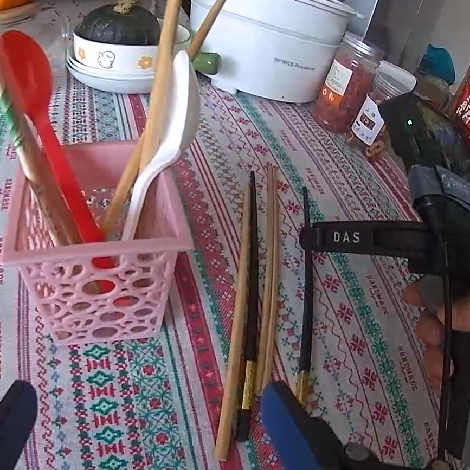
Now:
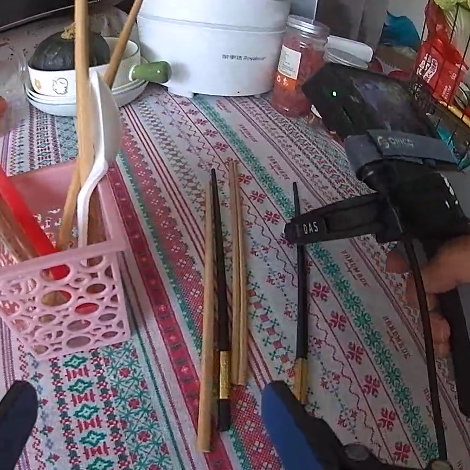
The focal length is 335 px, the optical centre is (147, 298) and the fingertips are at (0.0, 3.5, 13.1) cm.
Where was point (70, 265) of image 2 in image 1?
[124, 257]
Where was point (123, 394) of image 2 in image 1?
[144, 392]
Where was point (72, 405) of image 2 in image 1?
[89, 397]
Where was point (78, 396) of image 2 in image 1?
[97, 388]
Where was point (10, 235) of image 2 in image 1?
[52, 209]
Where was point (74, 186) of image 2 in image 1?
[131, 168]
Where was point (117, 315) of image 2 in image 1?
[154, 312]
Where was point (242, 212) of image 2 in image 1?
[278, 220]
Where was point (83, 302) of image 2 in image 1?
[125, 294]
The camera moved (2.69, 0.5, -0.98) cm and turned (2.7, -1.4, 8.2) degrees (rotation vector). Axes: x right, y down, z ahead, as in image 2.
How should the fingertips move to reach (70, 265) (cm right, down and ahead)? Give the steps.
In image 1: (124, 257)
Lens distortion: small
Without the rotation = (124, 257) rotated by (-2.7, 1.4, -8.2) degrees = (128, 276)
Disparity in x = 128 - 70 = 58 px
Pixels from centre = 128 - 147 = -19 px
Depth = (focal length · move right - pixels from centre · move ahead) / disparity = (335 · 2.69 - (-19) · (-0.98)) / 58 = (901.15 - 18.62) / 58 = 882.53 / 58 = 15.2 cm
Right of the camera = (x - centre x) · depth / focal length = (70 - 147) · 15.2 / 335 = -3.5 cm
Down from the camera = (y - centre y) · depth / focal length = (265 - 298) · 15.2 / 335 = -1.5 cm
Offset = (right, down, depth) - fingertips = (-3.5, -1.5, 15.2) - (0.0, 3.5, 13.1) = (-3.5, -5.0, 2.1) cm
Between the fingers? no
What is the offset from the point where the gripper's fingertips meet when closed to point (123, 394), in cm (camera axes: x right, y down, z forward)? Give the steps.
In image 1: (144, 392)
Lens distortion: small
Without the rotation = (144, 392) rotated by (-2.7, 1.4, -8.2) degrees = (167, 408)
Disparity in x = 167 - 123 = 44 px
Pixels from centre = 167 - 147 = 20 px
Depth = (focal length · move right - pixels from centre · move ahead) / disparity = (335 · 2.69 - 20 · (-0.98)) / 44 = (901.15 - (-19.6)) / 44 = 920.75 / 44 = 20.9 cm
Right of the camera ≈ -1.6 cm
Down from the camera ≈ 6.2 cm
Offset = (right, down, depth) - fingertips = (-1.6, 6.2, 20.9) - (0.0, 3.5, 13.1) = (-1.6, 2.7, 7.8) cm
Between the fingers? no
